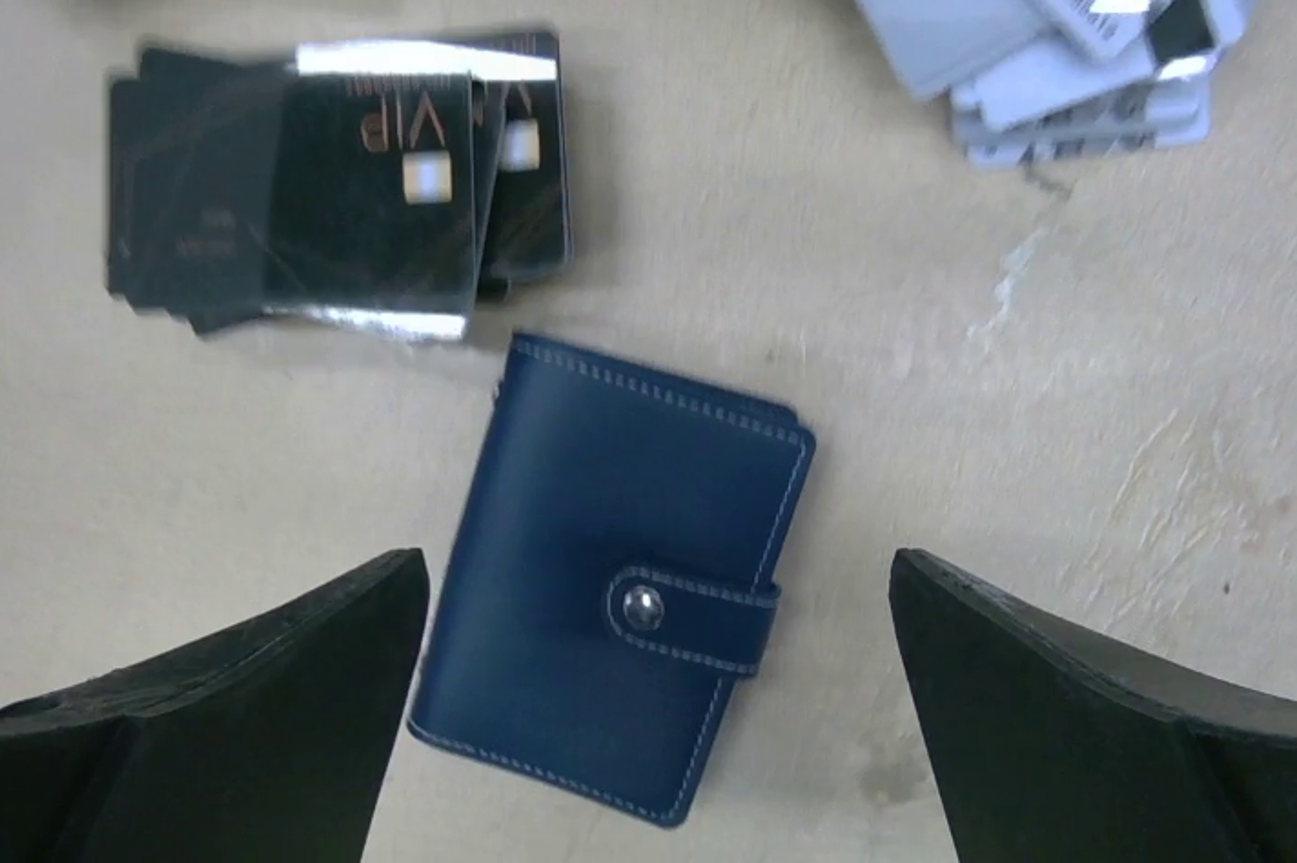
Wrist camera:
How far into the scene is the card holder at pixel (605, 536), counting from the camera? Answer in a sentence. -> The depth at the card holder at pixel (605, 536) is 19.0 cm.
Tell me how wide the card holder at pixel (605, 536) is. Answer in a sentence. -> The card holder at pixel (605, 536) is approximately 8.0 cm in width.
